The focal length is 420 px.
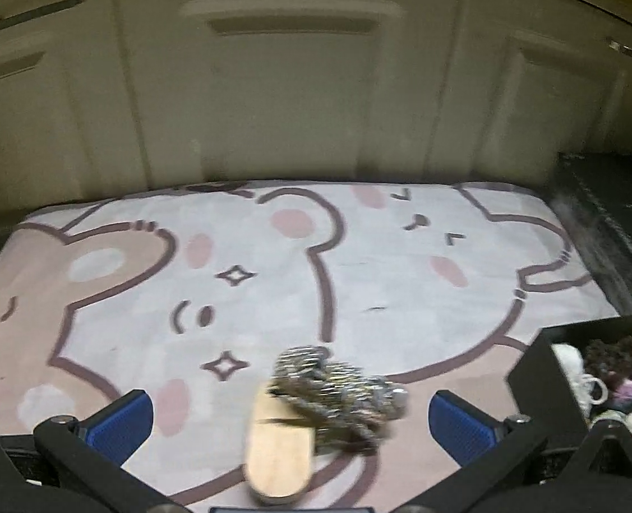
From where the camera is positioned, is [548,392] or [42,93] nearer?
[548,392]

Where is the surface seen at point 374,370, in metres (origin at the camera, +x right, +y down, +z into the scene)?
(0.049, 0.093, 0.334)

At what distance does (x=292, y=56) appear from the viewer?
40.5 centimetres

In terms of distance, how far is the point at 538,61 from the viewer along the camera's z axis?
42.4cm

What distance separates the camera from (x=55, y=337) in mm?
335

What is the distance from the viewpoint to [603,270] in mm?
429

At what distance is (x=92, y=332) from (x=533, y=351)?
38.4 centimetres

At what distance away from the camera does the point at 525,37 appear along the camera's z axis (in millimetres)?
401

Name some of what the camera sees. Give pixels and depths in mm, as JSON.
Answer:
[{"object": "cartoon-bear mat", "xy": [236, 246], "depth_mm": 428}]

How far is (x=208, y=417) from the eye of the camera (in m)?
0.294

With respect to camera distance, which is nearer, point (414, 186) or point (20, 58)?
point (20, 58)

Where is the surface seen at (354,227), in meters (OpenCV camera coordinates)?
(0.043, -0.032, 0.460)

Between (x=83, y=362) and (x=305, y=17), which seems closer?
(x=83, y=362)

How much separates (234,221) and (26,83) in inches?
11.62

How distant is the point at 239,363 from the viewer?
33.1 centimetres

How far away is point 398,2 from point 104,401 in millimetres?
464

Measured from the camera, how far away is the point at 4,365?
308 millimetres

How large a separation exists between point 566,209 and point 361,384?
412 millimetres
